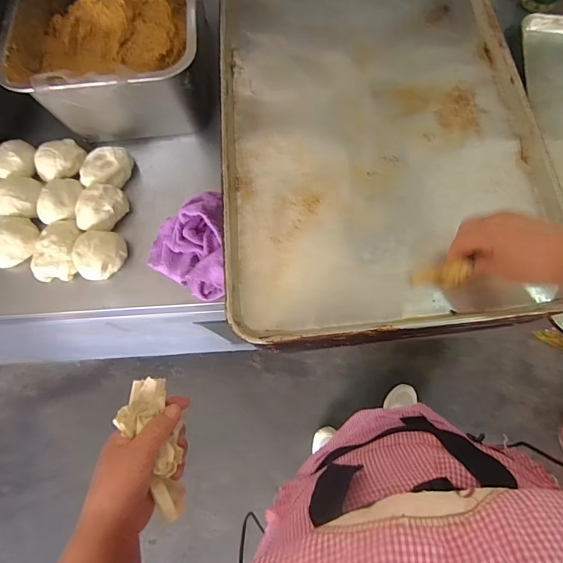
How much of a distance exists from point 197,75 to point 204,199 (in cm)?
22.1

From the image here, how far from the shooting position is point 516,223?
12.78 inches

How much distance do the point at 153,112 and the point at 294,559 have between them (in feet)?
1.93

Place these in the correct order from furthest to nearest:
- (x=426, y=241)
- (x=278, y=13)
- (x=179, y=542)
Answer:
(x=179, y=542) → (x=278, y=13) → (x=426, y=241)

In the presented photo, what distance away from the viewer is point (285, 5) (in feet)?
1.85

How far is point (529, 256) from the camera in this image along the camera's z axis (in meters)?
0.31

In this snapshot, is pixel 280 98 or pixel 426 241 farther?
pixel 280 98

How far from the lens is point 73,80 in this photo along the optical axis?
1.550 ft

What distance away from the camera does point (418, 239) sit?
44.2 cm

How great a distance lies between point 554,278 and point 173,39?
0.62 meters

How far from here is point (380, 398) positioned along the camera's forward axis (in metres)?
1.28

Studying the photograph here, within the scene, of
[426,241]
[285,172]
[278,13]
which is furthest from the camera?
[278,13]

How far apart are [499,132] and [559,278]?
26.7 cm

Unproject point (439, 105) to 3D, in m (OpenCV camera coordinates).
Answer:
(0.226, -0.250, 0.491)

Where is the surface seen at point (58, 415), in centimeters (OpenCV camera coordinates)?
(-69.7, 41.6, 134.0)

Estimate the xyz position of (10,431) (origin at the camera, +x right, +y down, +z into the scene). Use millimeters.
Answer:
(-828, 456, 1329)

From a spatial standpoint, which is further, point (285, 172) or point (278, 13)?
point (278, 13)

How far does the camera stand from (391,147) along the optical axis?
473 millimetres

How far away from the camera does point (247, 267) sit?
455mm

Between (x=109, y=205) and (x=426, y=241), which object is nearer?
(x=426, y=241)

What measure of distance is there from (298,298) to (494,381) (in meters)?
1.11

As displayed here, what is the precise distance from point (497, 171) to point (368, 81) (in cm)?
22.2

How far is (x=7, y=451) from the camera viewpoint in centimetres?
132.3
